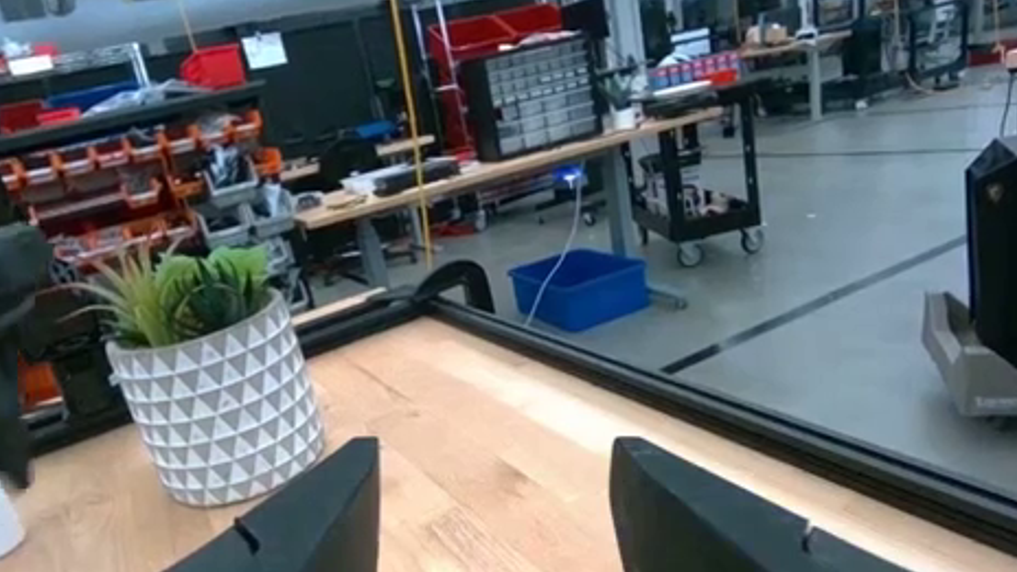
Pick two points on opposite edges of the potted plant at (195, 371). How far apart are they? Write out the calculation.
Real size ≈ 12.4 cm
Edge pixels: (128, 403), (293, 327)
Apparent size = √((293 - 128)² + (403 - 327)²) = 182 px
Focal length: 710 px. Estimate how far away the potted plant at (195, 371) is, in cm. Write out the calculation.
Distance = focal length × real size / apparent size = 710 × 12.4 / 182 = 48.4 cm
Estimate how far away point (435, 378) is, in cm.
63.3
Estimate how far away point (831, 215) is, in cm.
345.9
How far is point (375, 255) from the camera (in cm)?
257.6
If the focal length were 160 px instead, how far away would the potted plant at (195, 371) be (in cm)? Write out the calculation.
Distance = focal length × real size / apparent size = 160 × 12.4 / 182 = 10.9 cm
